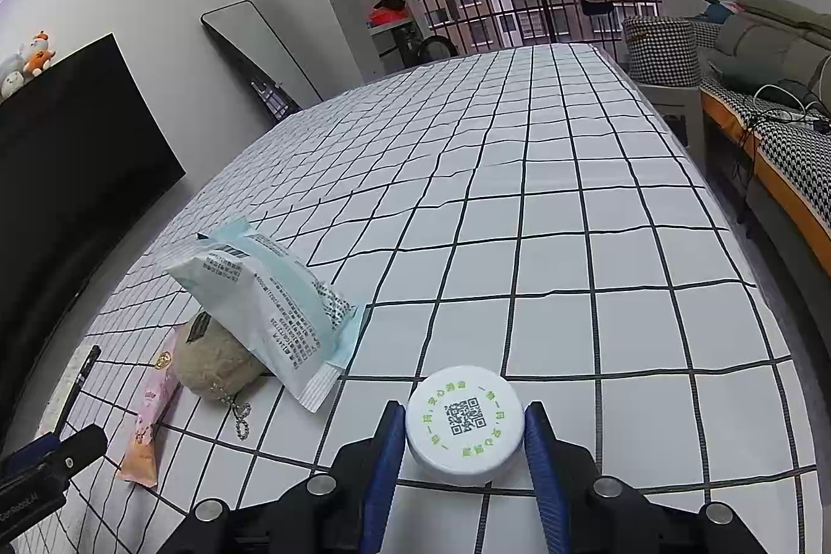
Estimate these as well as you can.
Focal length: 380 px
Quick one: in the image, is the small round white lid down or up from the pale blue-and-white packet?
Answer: down
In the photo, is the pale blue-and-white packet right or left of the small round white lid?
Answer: left
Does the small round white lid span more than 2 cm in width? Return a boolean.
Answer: true
